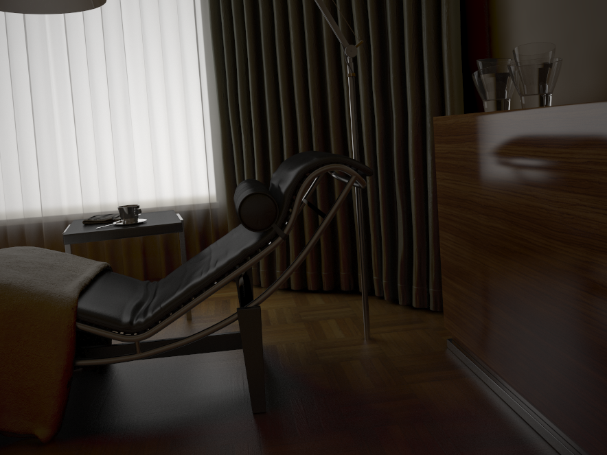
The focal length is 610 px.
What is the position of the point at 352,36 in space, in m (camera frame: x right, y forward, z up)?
(0.25, 2.99, 0.96)

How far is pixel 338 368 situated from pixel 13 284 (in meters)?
1.16

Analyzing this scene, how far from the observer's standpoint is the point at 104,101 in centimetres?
354

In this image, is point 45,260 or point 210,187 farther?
point 210,187

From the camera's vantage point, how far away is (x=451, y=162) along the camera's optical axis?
214 centimetres

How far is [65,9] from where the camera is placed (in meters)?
2.30

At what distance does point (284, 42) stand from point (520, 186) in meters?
1.87

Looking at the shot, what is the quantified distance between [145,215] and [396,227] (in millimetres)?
1241

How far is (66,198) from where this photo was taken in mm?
3603

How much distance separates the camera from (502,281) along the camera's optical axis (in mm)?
1839

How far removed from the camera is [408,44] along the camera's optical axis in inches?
107

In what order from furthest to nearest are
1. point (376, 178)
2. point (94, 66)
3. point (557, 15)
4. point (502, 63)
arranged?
point (94, 66)
point (376, 178)
point (557, 15)
point (502, 63)

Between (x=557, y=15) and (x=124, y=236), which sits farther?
(x=124, y=236)

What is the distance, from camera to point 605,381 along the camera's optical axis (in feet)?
4.51

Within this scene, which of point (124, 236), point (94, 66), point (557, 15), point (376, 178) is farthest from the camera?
point (94, 66)

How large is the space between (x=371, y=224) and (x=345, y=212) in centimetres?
18

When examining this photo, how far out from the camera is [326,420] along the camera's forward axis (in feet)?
6.23

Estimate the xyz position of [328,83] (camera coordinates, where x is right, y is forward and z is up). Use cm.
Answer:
(13, 307, 74)

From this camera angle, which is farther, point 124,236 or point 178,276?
point 124,236

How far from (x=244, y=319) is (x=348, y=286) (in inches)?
55.3

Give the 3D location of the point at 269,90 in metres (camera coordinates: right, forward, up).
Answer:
(-0.18, 3.23, 0.74)

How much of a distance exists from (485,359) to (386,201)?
110 cm

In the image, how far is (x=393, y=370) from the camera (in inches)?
88.0
